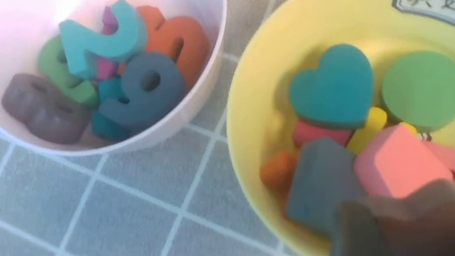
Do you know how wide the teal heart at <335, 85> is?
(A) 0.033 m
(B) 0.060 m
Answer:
A
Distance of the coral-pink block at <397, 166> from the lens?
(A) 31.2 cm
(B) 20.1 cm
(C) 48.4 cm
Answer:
B
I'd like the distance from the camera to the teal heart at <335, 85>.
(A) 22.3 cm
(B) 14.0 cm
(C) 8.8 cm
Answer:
A
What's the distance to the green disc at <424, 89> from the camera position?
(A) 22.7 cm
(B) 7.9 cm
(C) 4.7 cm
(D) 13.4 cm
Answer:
A
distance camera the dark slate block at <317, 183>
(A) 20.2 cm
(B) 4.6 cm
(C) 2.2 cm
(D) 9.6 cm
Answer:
A
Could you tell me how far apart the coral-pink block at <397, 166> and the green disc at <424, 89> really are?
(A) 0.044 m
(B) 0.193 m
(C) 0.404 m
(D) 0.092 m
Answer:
A
